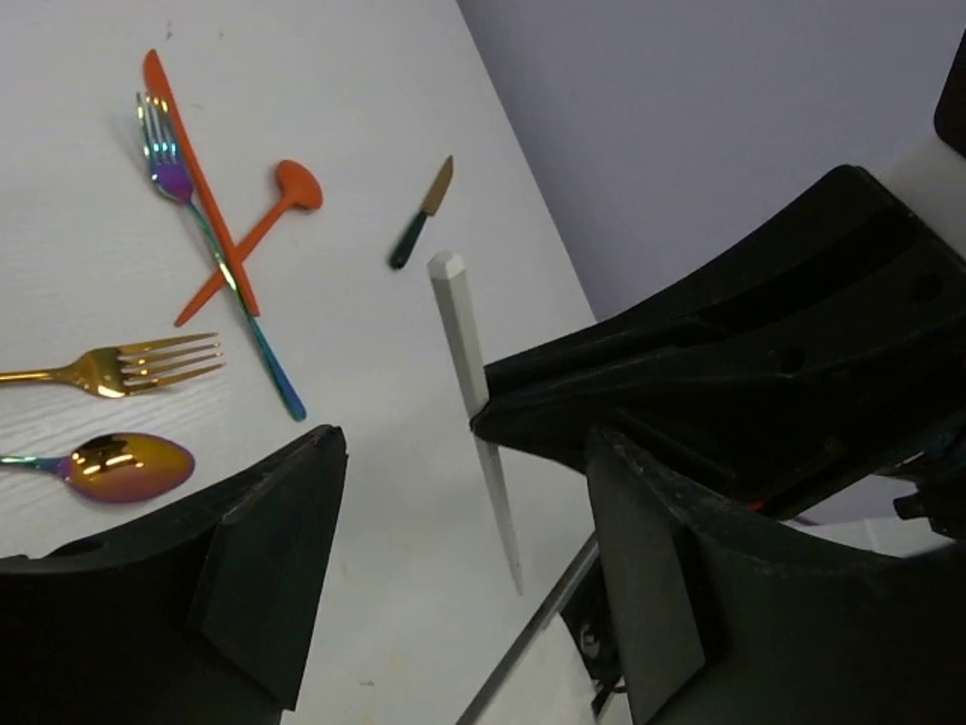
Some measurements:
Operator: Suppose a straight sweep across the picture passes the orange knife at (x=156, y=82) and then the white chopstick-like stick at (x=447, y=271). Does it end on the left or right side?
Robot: Right
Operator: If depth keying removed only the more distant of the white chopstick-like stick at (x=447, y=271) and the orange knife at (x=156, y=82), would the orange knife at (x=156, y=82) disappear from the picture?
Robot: Yes
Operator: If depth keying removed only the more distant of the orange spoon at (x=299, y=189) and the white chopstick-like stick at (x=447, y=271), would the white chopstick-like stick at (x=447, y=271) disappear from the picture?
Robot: No
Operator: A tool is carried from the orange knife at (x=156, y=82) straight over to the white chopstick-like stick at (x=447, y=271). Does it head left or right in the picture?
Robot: Right
